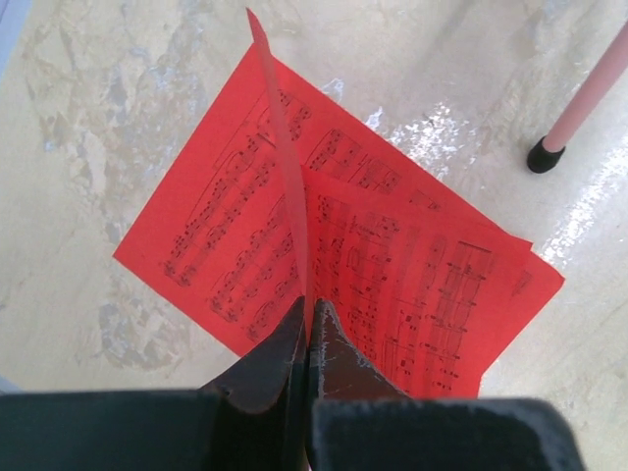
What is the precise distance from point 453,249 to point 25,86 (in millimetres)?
371

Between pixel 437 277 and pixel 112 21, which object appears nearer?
pixel 437 277

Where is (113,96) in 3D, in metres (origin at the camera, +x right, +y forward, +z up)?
(-0.160, 0.346, 0.111)

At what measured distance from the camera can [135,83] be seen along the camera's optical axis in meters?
0.342

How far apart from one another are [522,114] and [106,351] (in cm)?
38.8

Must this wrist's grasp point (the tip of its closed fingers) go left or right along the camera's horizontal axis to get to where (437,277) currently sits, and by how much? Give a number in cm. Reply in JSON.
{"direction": "right", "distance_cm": 9.4}

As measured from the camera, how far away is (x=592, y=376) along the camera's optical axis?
30.9cm

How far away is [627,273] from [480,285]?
108mm

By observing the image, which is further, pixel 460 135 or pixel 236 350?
pixel 236 350

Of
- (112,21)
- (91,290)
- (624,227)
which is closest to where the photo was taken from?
(624,227)

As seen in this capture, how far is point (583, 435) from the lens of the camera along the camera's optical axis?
0.314 meters

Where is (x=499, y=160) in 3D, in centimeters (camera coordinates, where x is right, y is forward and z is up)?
(13.8, 30.4, 5.5)

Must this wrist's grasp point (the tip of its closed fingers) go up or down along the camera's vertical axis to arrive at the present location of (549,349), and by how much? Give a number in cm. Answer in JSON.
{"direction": "down", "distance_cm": 6.2}

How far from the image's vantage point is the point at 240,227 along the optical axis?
1.116 ft

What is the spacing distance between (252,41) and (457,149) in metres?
0.175

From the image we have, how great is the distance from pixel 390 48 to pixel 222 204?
0.573 feet

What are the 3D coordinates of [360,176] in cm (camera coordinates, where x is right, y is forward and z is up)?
(3.6, 32.1, 4.5)

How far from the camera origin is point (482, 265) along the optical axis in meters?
0.312

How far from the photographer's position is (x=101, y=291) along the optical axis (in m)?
0.366

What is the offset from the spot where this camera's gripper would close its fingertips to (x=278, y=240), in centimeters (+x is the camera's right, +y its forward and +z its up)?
(-2.8, 18.8, 2.1)

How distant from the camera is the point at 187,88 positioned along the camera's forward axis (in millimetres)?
336

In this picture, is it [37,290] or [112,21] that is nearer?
[112,21]

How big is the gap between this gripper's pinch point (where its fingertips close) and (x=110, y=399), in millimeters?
116

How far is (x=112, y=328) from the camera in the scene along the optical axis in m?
0.368

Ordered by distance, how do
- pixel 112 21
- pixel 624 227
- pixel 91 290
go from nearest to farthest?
pixel 624 227 → pixel 112 21 → pixel 91 290

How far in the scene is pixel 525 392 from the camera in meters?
0.318

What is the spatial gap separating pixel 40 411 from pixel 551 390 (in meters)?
0.364
